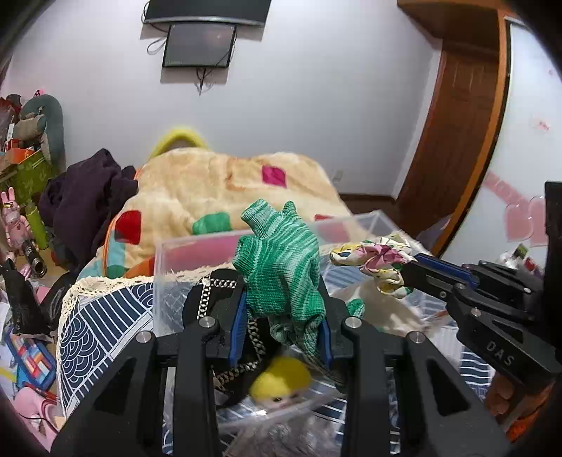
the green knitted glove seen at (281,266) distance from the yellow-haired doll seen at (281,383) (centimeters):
9.2
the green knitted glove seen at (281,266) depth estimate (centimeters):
9.6
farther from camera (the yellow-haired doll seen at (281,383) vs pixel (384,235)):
pixel (384,235)
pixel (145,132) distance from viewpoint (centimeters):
106.6
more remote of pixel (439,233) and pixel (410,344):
pixel (439,233)
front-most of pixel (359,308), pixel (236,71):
pixel (359,308)
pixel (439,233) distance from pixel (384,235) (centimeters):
159.9
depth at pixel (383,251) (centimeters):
13.9
